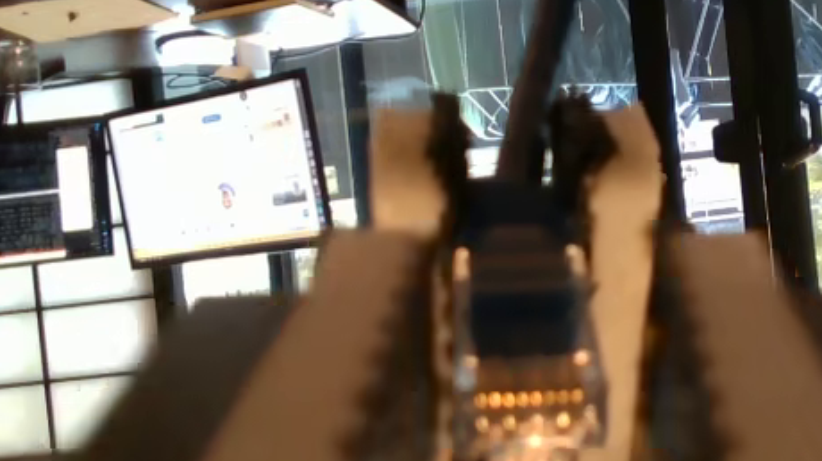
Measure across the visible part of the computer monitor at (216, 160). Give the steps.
True size: about 29.7 cm
Opposite edges: (205, 93), (233, 255)
Size in the image = sqrt((233 - 205)^2 + (255 - 93)^2) = 164 px
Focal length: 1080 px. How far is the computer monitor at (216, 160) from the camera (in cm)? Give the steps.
Distance = focal length * true size / size in the image = 1080 * 29.7 / 164 = 195.6 cm
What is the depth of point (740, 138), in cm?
243.0
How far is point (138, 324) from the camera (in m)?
2.393
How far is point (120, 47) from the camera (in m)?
1.958
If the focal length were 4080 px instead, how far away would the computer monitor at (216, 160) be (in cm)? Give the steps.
Distance = focal length * true size / size in the image = 4080 * 29.7 / 164 = 738.9 cm
